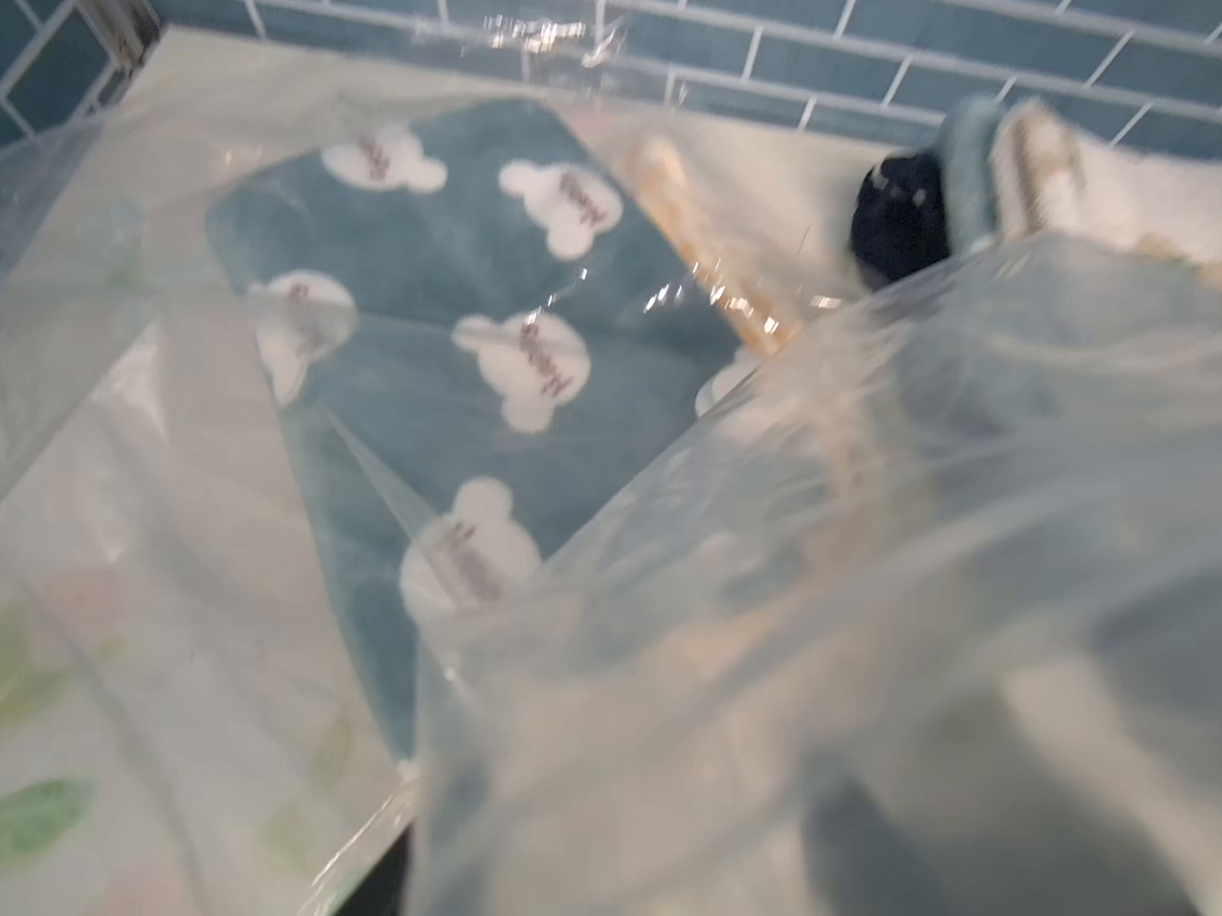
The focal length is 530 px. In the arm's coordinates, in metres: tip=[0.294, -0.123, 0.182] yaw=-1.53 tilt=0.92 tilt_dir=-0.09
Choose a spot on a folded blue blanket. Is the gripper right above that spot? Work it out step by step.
Folded blue blanket: pixel (459, 293)
Spot straight below the gripper: (586, 751)
Gap right in the picture: about -0.083 m
Gap up in the picture: about 0.219 m
Picture right, in the arm's axes = (cos(yaw), sin(yaw)) = (cos(-1.53), sin(-1.53)) = (0.041, -0.999)
Picture up, in the arm's axes = (-sin(yaw), cos(yaw)) = (0.999, 0.041)
Move = gap right * picture right + gap up * picture up = -0.083 * (0.041, -0.999) + 0.219 * (0.999, 0.041) = (0.215, 0.092) m
New position = tip + move = (0.294, -0.123) + (0.215, 0.092) = (0.509, -0.031) m
Length of the move = sqrt(0.215^2 + 0.092^2) = 0.234 m
Lined up (within 0.02 m)? 0.234 >= 0.02, so no
